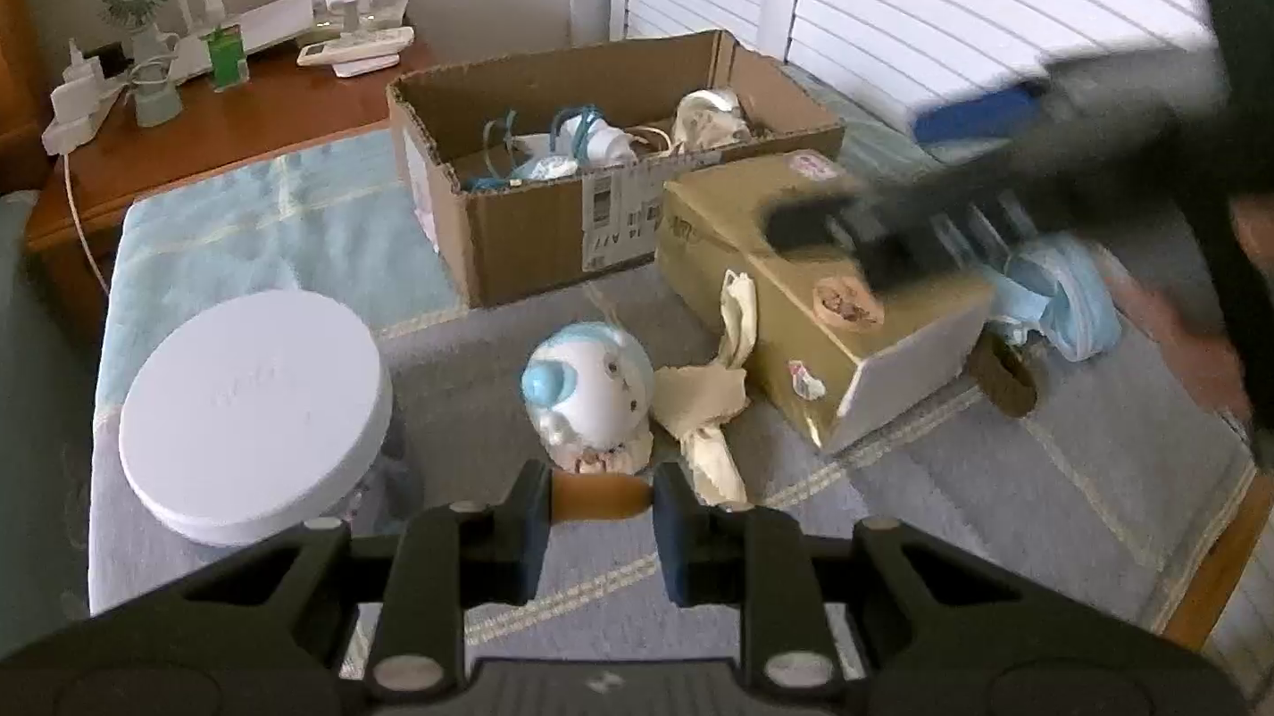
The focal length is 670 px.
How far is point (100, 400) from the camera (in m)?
0.266
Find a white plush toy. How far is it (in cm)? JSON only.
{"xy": [589, 378], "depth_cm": 22.0}
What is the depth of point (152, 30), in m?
0.559
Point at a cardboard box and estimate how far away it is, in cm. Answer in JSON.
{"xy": [534, 237], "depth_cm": 30.1}
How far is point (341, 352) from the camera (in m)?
0.205
